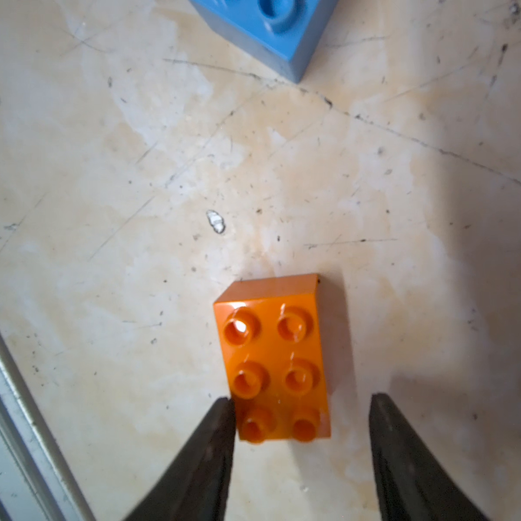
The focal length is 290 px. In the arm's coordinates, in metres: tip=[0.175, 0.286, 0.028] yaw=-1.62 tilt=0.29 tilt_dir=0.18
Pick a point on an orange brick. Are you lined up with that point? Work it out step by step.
Orange brick: at (275, 357)
Going straight down, the gripper lands at: (298, 423)
Error right in the image ≈ -0.007 m
Error up in the image ≈ 0.022 m
Image right, in the arm's axes = (cos(yaw), sin(yaw)) = (cos(-1.62), sin(-1.62)) = (-0.049, -0.999)
Image up, in the arm's axes = (-sin(yaw), cos(yaw)) = (0.999, -0.049)
Move = error right × image right + error up × image up = -0.007 × (-0.049, -0.999) + 0.022 × (0.999, -0.049) = (0.022, 0.006) m
Target = tip + move = (0.175, 0.286) + (0.022, 0.006) = (0.197, 0.292) m
Length of the move = √(0.022² + 0.006²) = 0.023 m
Lined up (within 0.02 m)? 0.023 ≥ 0.02, so no
